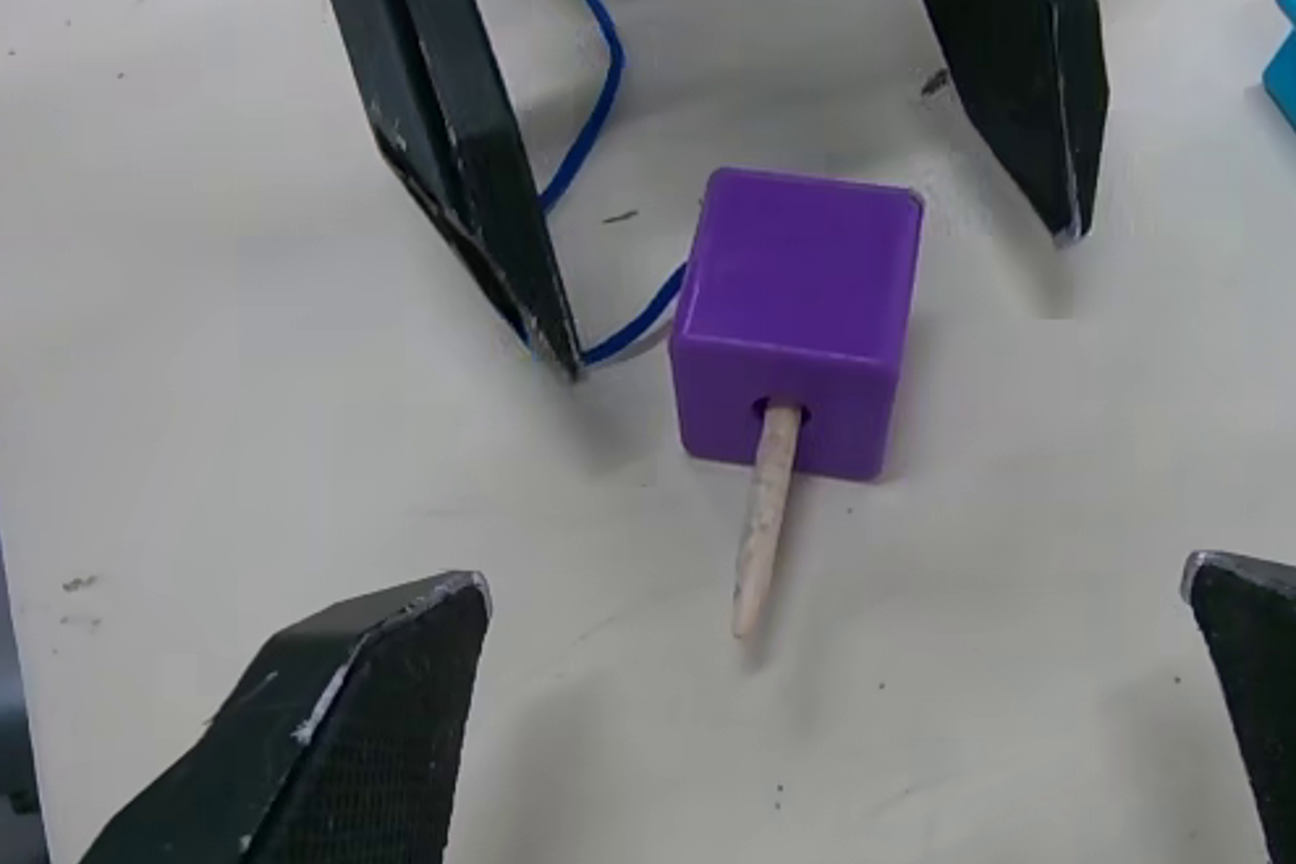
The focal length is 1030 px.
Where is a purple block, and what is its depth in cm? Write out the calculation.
Location: (802, 265)
Endpoints: (678, 305), (904, 339)
Apparent span = √((904 - 678)² + (339 - 305)²) = 229 px
Actual span ≈ 2.7 cm
Distance = focal length × actual span / apparent span = 1030 × 2.7 / 229 = 12.1 cm
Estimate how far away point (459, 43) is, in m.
0.120
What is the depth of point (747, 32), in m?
0.182
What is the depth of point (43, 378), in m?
0.154
